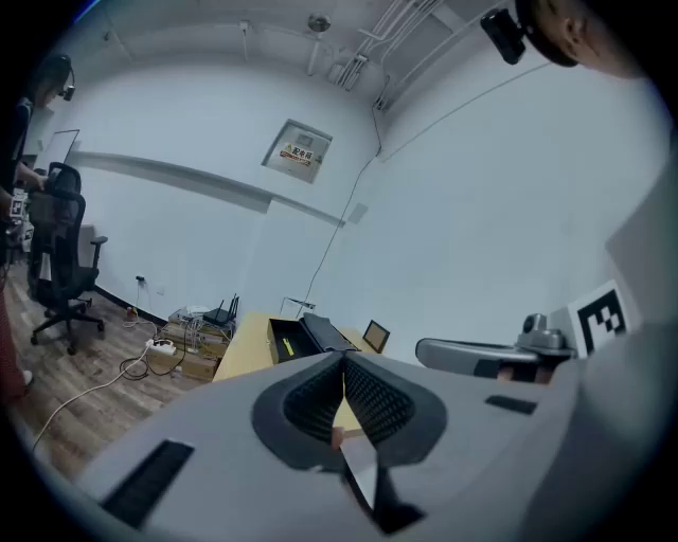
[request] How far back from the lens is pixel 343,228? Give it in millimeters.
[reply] 1414
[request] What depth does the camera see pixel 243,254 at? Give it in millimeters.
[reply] 1235
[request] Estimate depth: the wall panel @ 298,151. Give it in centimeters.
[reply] 120.1
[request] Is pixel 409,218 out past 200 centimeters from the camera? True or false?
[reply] False
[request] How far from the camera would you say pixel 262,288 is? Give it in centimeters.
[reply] 124.2
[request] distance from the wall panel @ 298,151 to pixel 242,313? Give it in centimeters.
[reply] 149.2
